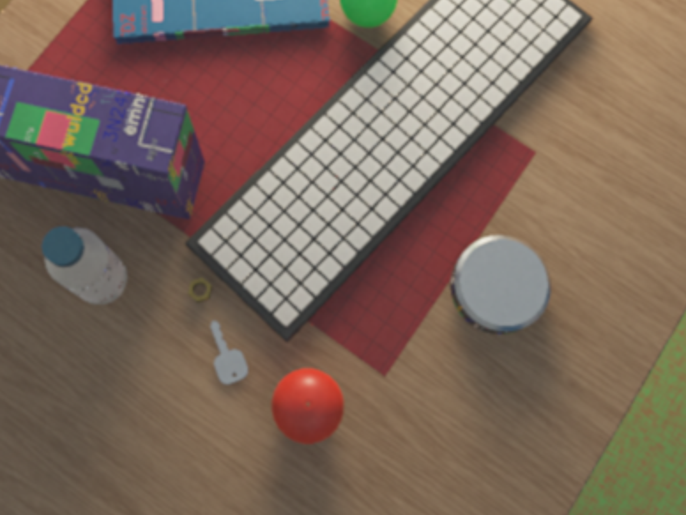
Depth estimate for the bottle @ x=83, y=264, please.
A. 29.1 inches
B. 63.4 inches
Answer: A
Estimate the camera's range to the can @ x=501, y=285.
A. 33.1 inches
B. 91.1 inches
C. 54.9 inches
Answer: A
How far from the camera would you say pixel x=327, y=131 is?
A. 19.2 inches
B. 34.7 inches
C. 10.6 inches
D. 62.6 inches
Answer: B
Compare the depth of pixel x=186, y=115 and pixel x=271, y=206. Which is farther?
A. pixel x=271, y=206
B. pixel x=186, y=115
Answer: A
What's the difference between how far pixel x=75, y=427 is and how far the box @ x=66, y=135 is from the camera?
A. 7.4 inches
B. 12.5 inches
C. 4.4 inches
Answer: C
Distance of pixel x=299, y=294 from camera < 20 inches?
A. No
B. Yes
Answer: A
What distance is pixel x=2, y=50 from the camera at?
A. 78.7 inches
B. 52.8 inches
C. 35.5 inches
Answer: C
